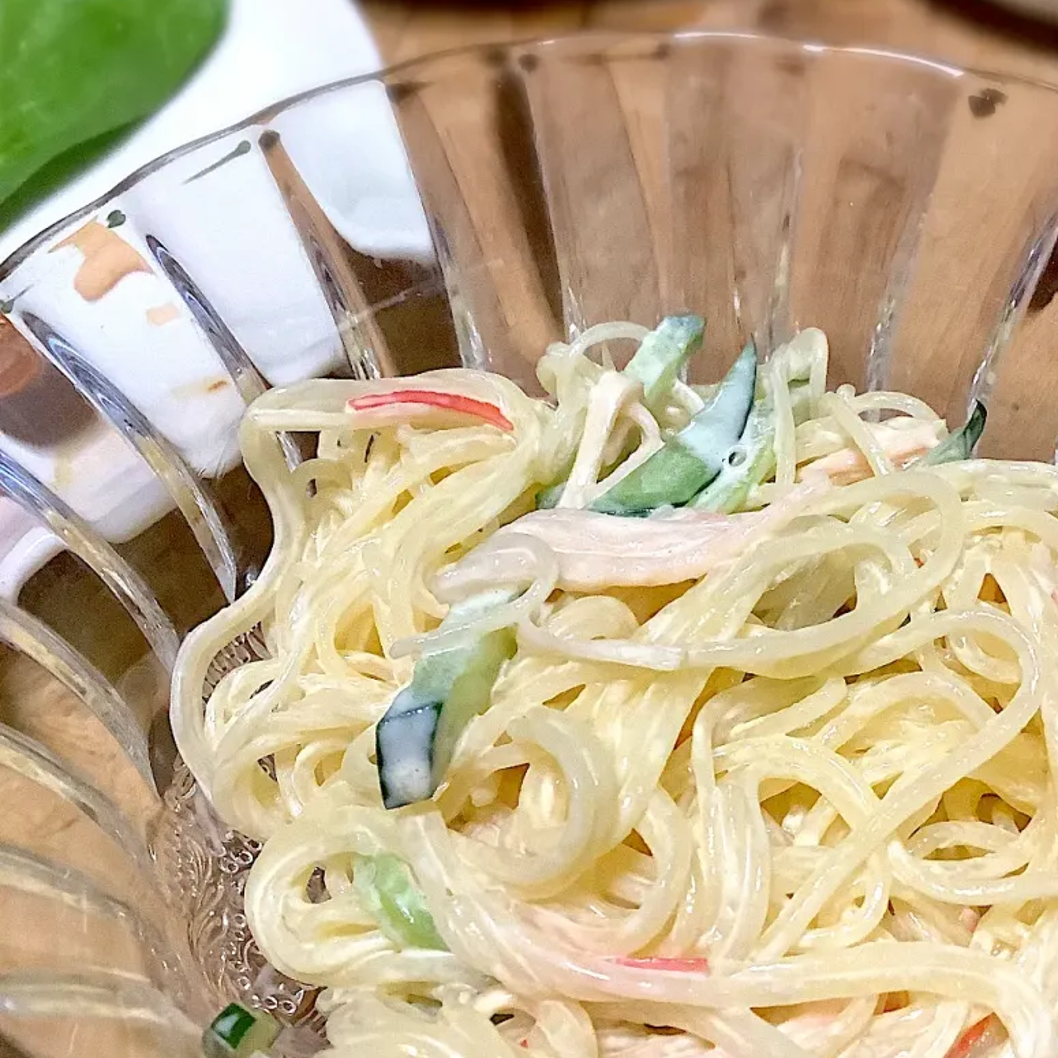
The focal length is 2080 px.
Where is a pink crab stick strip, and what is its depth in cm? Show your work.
Position in the image: (426, 408)
Edges: (346, 404), (508, 417)
Span in the image = √((508 − 346)² + (417 − 404)²) = 163 px
Physical span ≈ 2.0 cm
Depth = focal length × physical span ÷ span in the image = 2080 × 2.0 ÷ 163 = 25.5 cm
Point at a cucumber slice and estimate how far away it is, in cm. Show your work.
Position in the image: (434, 716)
Edges: (382, 803), (498, 627)
Span in the image = √((498 − 382)² + (803 − 627)²) = 211 px
Physical span ≈ 2.2 cm
Depth = focal length × physical span ÷ span in the image = 2080 × 2.2 ÷ 211 = 21.7 cm
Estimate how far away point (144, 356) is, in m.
0.258
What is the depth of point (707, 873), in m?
0.225
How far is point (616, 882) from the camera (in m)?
0.228
